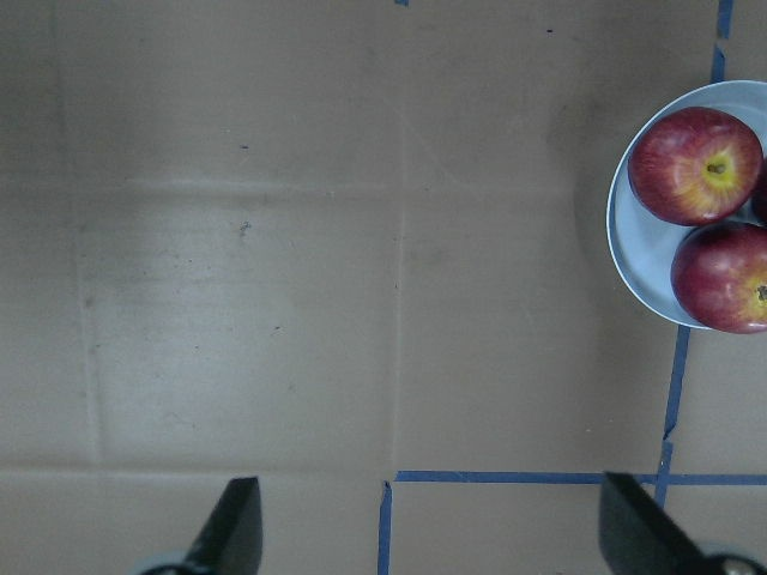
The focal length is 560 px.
<question>Tell me how far the end effector's fingertips are from the apple @ (696, 162).
A. 56 millimetres
B. 301 millimetres
C. 98 millimetres
D. 172 millimetres</question>
<answer>B</answer>
